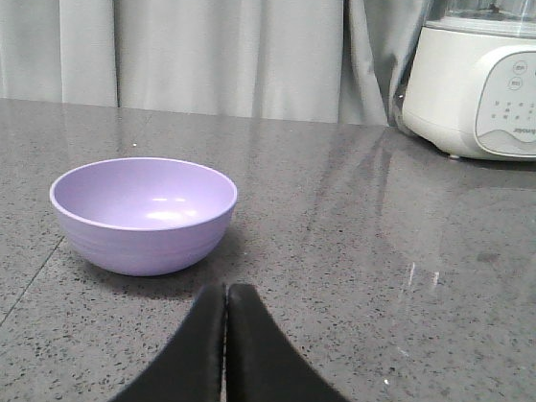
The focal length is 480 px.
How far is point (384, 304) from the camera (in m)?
0.33
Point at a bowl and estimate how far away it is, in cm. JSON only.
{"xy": [138, 216], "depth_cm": 39.0}
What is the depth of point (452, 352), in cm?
29.2
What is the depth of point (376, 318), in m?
0.32
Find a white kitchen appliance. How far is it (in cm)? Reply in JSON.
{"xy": [471, 90], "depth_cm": 59.9}
